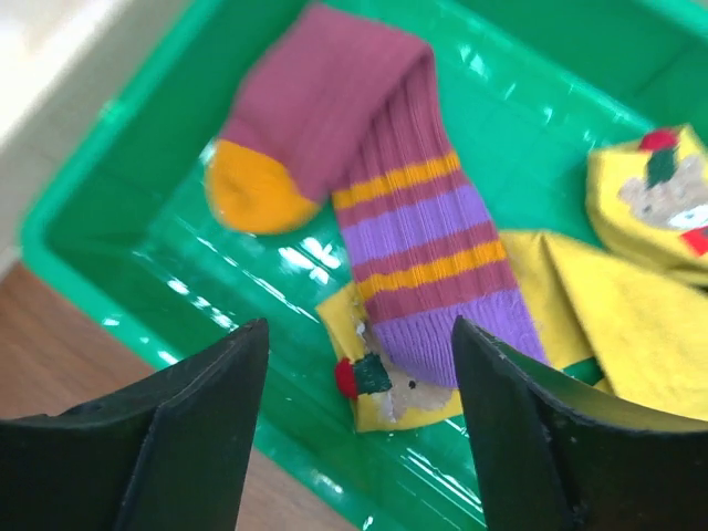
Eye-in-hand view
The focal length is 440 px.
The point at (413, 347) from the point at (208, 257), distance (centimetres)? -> 12.0 cm
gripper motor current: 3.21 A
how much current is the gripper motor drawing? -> 3.21 A
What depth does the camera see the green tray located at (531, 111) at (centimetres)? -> 22.9 cm
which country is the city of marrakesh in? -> morocco
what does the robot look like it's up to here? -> picking up socks
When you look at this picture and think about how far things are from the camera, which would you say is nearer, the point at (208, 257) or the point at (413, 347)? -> the point at (413, 347)
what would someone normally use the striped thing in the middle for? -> keeping a foot warm
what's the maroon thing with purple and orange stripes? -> it's a ribbed knit sock.
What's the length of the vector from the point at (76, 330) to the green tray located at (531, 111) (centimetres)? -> 27.3 cm
